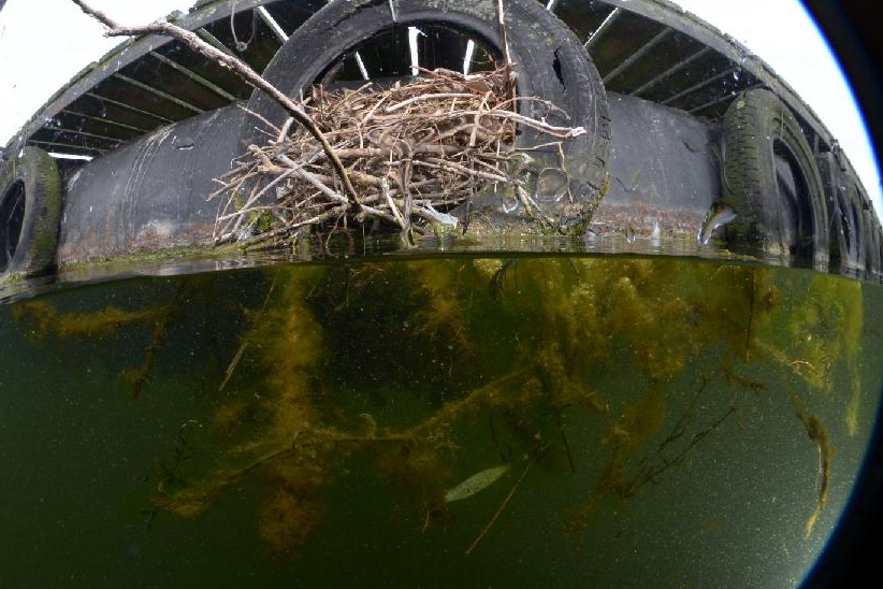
Which has the larger depth value, the spot at pixel x=127, y=100 or the spot at pixel x=363, y=526?
Answer:
spot at pixel x=127, y=100
Could you work out the distance between the nest of twigs at pixel x=384, y=157 and the large black tire at pixel x=465, y=14? (Unit: feet) Leave out the unit.
Answer:
0.9
Along the viewing direction, how far away is the nest of twigs at pixel x=384, y=157? (Unit: feet) Leave out the unit.
Answer:
4.7
